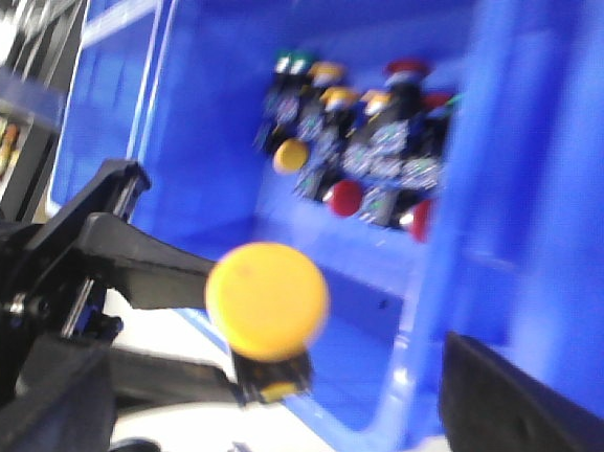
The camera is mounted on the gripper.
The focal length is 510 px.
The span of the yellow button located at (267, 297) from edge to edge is 1.3 inches.
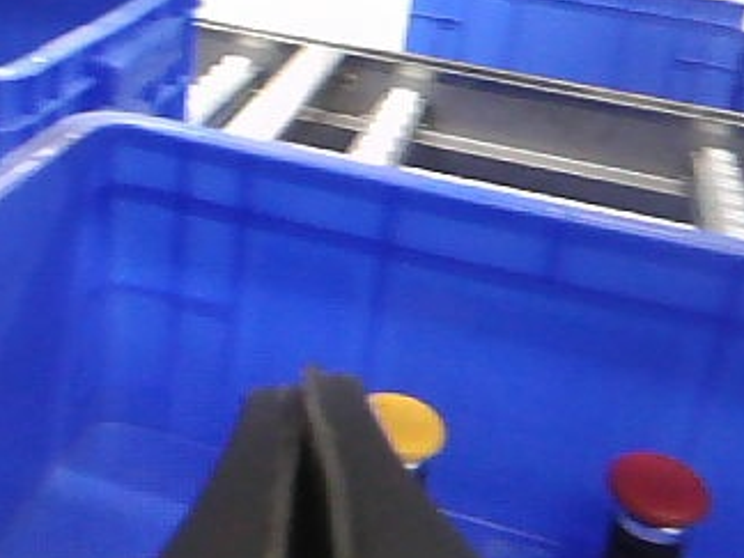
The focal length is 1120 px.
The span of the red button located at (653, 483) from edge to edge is 1.4 inches.
